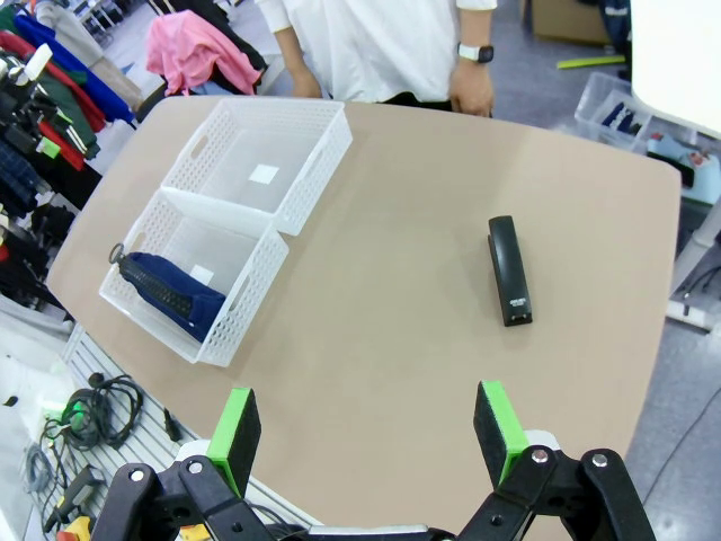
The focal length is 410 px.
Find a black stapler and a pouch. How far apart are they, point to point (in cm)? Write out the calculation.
Black stapler: pixel (509, 272), depth ~ 42.0 cm
Pouch: pixel (172, 294), depth ~ 51.0 cm
Offset in the image plane ~ 41.3 cm
Depth offset = 51.0 - 42.0 = 9.0 cm
Distance = sqrt(offset in the image plane**2 + depth offset**2) = sqrt(41.3**2 + 9.0**2) = 42.3 cm
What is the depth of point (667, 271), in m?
0.394
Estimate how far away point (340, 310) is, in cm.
51.9
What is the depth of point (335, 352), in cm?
49.9
